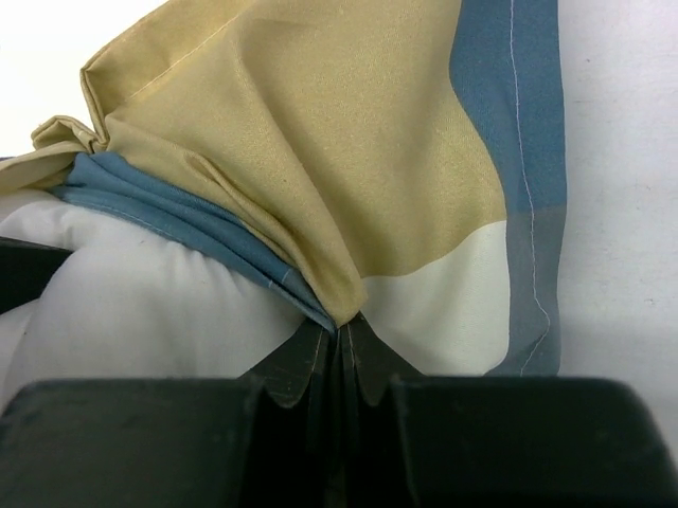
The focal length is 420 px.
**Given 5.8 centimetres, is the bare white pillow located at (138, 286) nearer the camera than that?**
nope

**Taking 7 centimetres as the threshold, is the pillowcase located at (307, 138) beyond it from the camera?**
yep

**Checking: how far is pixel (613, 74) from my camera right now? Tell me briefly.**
Close to 20.7 centimetres.

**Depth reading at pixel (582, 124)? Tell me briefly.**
Roughly 21.0 centimetres from the viewpoint.

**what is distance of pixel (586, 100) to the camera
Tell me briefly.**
The depth is 21.1 centimetres.

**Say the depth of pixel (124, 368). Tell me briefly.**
Roughly 13.6 centimetres from the viewpoint.

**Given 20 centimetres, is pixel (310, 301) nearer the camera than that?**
yep

